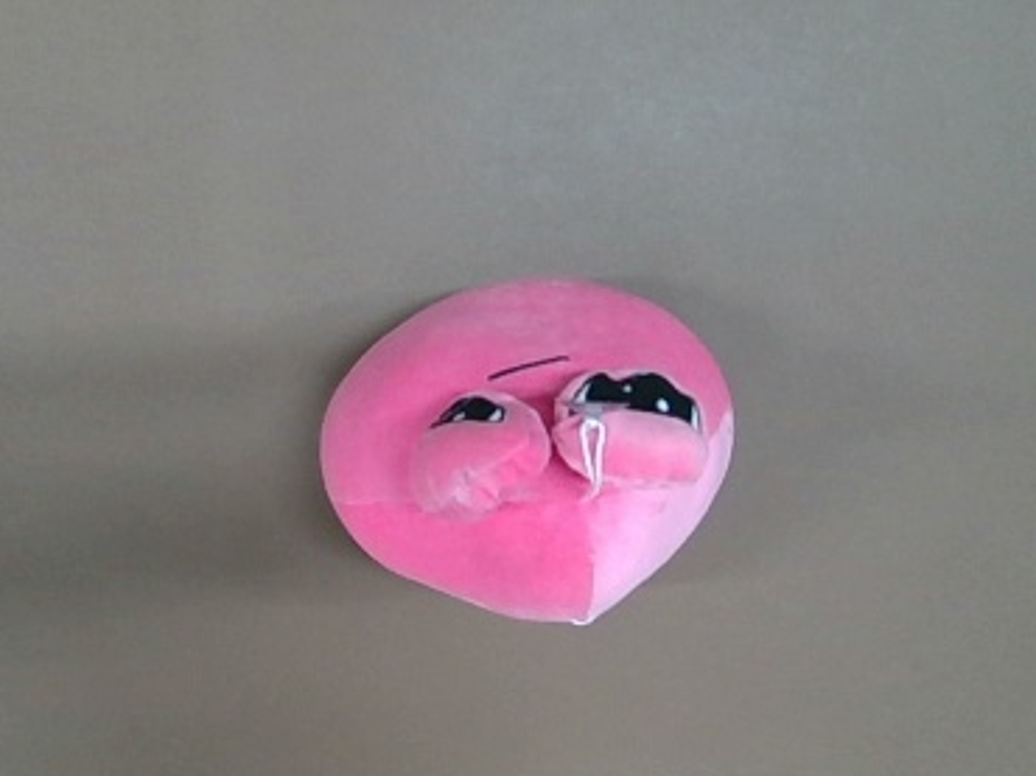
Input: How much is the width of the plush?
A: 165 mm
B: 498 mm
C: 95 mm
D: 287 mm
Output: A: 165 mm
